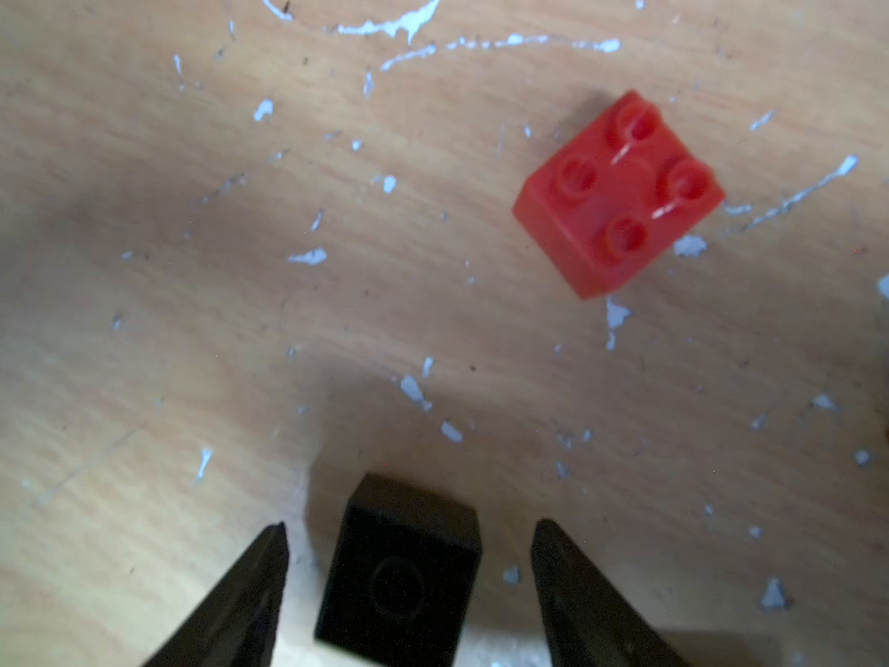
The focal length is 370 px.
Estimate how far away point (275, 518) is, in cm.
11.1
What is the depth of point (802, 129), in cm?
9.8
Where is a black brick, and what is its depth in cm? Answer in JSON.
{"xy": [399, 577], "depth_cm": 8.7}
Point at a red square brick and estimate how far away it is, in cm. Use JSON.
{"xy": [616, 193], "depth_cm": 8.6}
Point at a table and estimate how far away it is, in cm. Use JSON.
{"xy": [91, 288], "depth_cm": 12.0}
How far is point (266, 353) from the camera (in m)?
0.11
